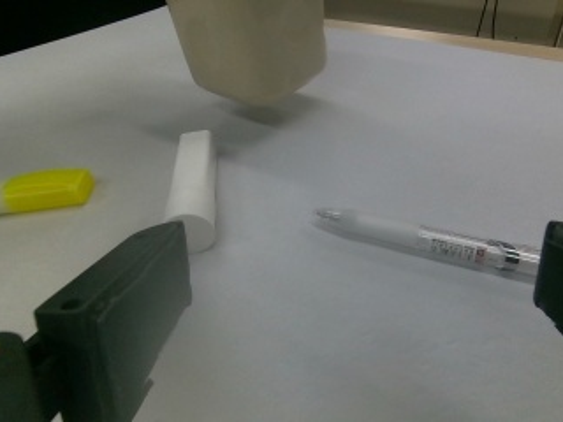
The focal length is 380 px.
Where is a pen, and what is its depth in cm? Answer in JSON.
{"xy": [430, 238], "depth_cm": 17.5}
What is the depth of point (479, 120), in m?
0.266
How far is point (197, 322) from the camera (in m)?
0.156
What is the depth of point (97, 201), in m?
0.223
